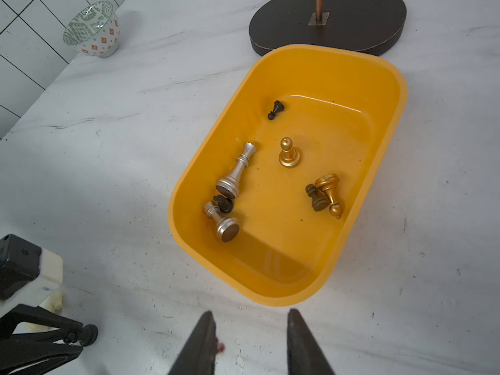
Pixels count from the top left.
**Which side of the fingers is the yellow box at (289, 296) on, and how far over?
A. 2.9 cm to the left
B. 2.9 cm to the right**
B

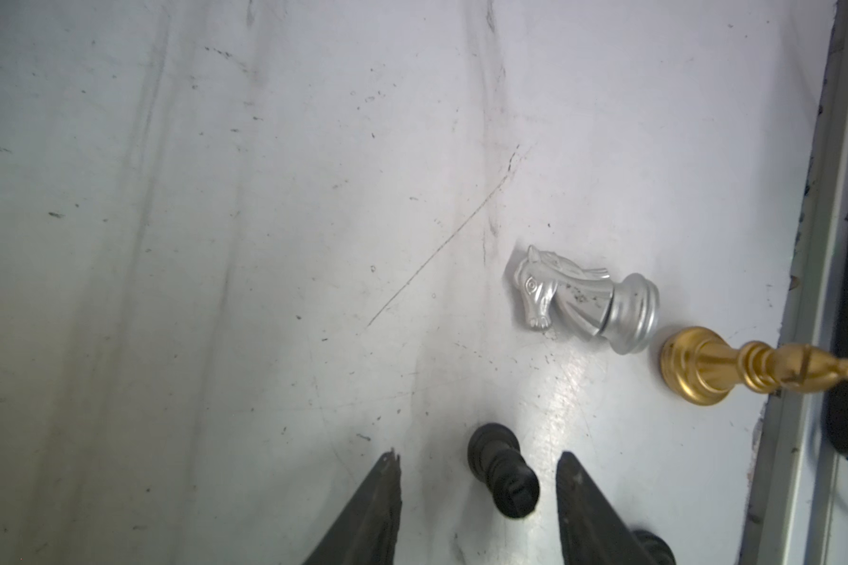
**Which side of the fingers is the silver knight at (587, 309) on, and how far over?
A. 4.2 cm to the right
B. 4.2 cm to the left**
A

